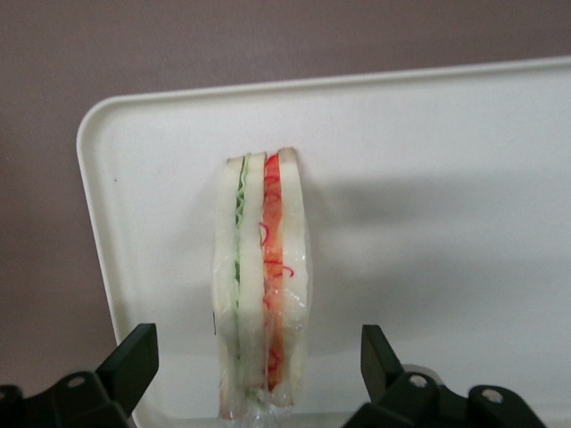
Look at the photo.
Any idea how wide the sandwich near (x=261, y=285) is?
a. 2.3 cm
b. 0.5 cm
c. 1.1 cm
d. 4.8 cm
d

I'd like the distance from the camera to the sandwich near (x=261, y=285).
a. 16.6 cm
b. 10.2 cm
a

